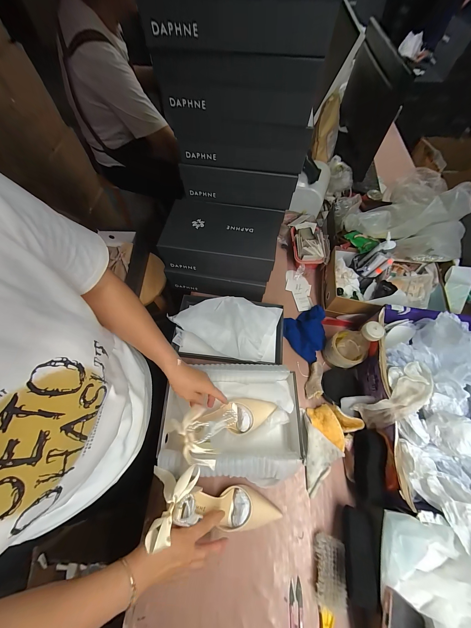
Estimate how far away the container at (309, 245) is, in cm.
74.9
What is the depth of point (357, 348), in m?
0.50
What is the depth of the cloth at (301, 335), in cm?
64.5
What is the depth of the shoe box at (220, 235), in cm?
62.5
